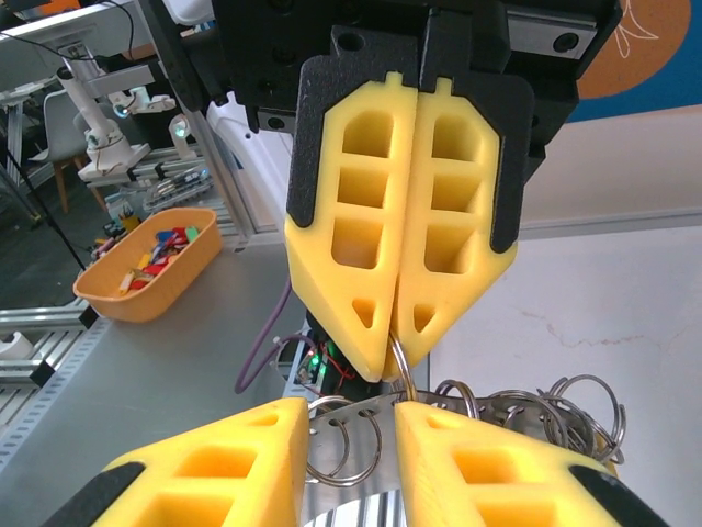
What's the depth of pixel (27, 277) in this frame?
2578mm.
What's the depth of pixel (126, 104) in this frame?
1101mm.
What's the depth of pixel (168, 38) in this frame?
371mm.
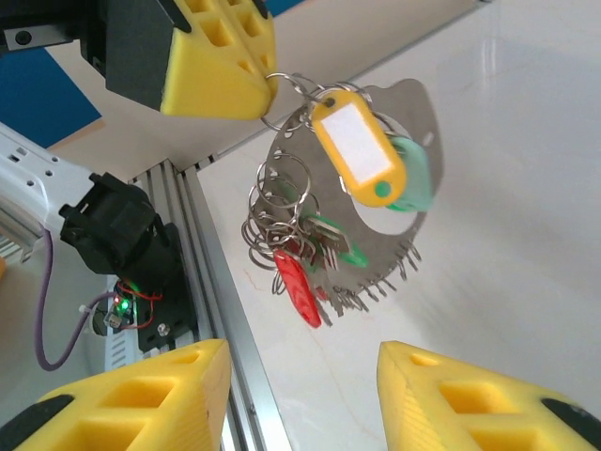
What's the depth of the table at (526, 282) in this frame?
306mm.
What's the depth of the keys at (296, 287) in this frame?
168mm.
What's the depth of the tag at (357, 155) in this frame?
137mm.
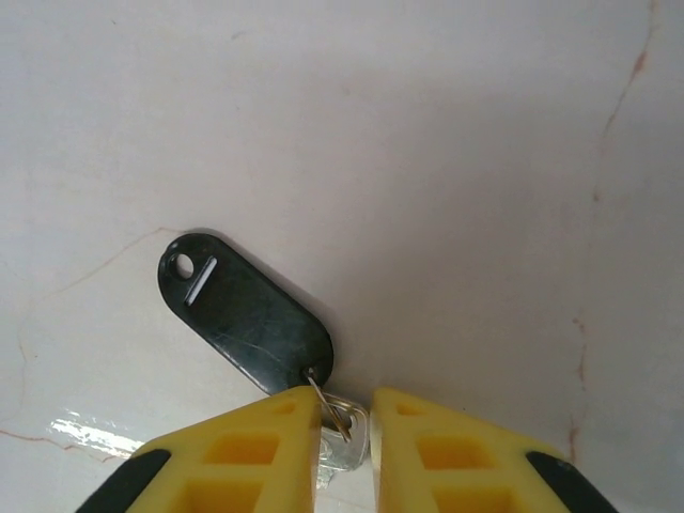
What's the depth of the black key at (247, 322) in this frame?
98mm.
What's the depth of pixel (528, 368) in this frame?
86mm.
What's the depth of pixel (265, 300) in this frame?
96mm.
